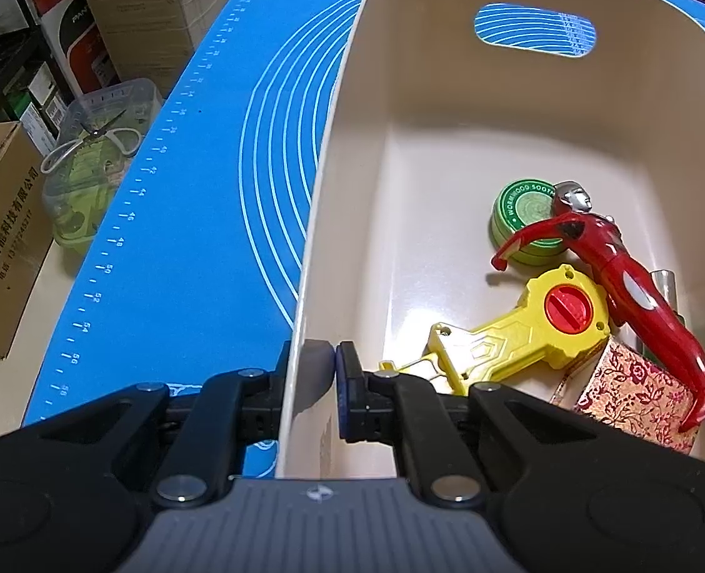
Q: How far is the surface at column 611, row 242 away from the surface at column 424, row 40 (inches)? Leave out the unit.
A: 6.3
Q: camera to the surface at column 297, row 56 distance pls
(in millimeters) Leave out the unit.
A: 346
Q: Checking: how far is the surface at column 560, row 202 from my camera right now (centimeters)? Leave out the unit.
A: 23.3
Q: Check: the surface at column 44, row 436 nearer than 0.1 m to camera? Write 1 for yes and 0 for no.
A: 1
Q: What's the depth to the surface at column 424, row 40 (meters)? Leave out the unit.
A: 0.250
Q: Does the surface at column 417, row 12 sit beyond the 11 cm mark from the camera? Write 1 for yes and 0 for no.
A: 1
